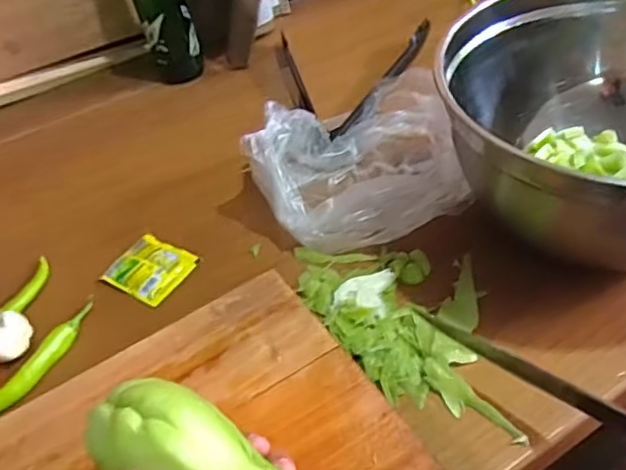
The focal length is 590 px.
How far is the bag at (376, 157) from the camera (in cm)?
60.9
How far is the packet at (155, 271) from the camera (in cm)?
58.3
